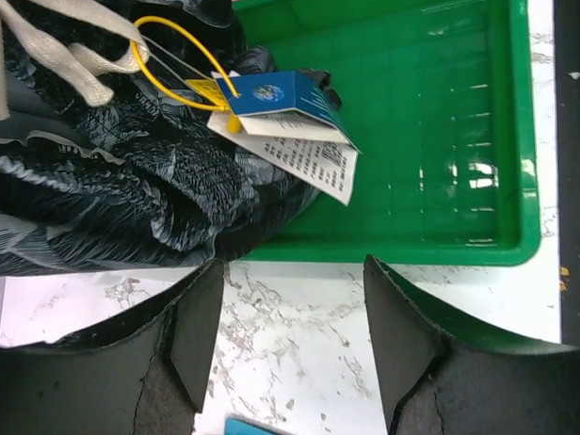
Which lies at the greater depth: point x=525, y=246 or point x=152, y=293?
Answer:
Point x=152, y=293.
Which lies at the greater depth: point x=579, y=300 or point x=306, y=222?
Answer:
Point x=306, y=222.
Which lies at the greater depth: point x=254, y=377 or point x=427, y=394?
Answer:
Point x=254, y=377.
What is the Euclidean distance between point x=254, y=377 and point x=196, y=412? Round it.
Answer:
About 28 centimetres.
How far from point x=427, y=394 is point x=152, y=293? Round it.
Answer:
About 41 centimetres.
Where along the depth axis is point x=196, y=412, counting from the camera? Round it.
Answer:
About 11 centimetres.
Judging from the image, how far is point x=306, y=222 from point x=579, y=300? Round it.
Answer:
About 23 centimetres.
